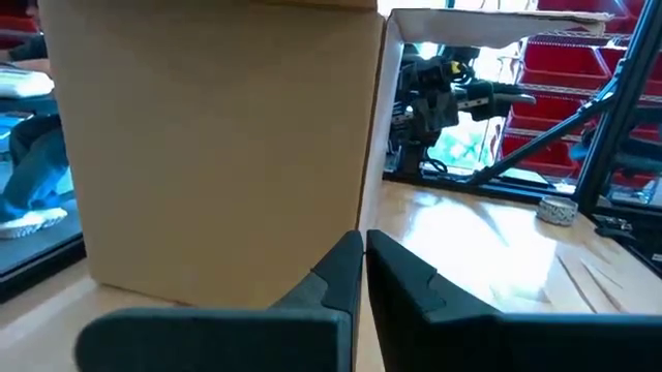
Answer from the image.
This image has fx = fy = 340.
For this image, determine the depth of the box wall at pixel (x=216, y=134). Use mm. 264 millimetres.
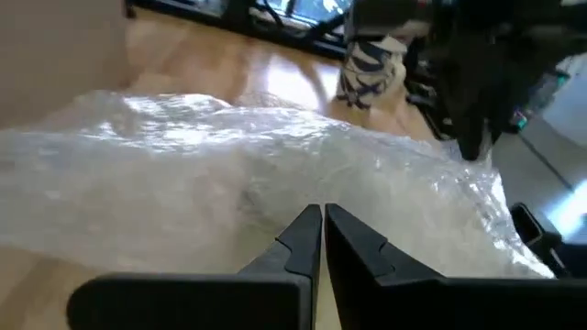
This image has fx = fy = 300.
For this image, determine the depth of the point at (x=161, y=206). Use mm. 217 millimetres.
